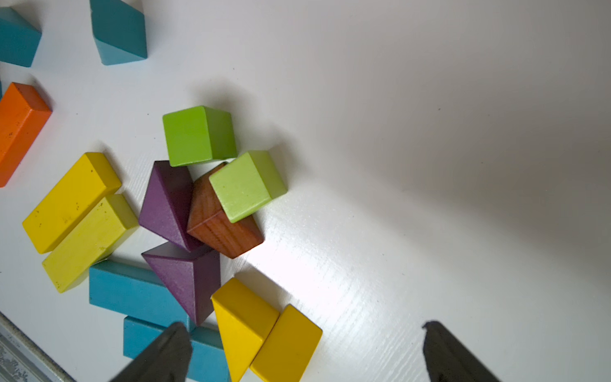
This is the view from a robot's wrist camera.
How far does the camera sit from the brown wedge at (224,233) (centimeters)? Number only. 17.4
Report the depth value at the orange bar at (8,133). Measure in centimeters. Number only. 20.9
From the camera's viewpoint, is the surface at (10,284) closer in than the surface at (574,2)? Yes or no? no
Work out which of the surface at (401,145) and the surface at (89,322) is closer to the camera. surface at (401,145)
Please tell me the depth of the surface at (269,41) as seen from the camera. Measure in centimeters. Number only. 17.3
